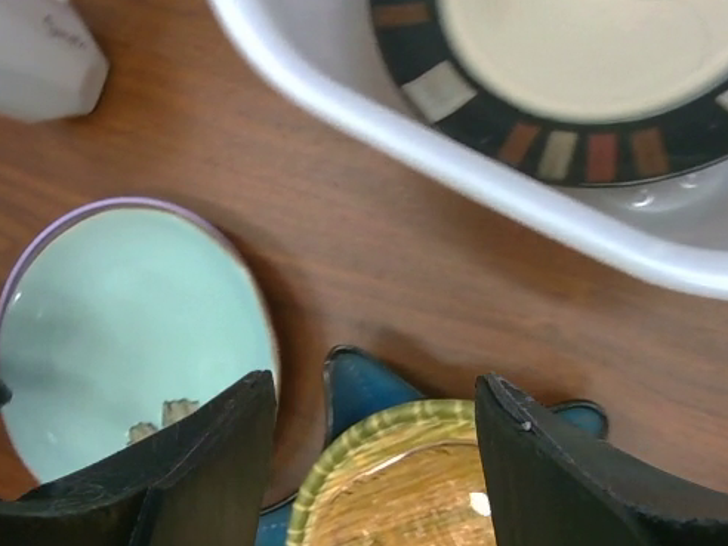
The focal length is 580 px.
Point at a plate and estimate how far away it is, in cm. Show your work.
Location: (130, 309)
Edge pixels: (65, 217), (160, 419)
Apparent size = √((160 - 65)² + (419 - 217)²) = 223 px
Physical size ≈ 13.8 cm
Distance from the camera = focal length × physical size / apparent size = 580 × 13.8 / 223 = 35.9 cm
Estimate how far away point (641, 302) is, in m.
0.311
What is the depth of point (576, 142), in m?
0.259
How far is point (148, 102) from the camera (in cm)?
37.7
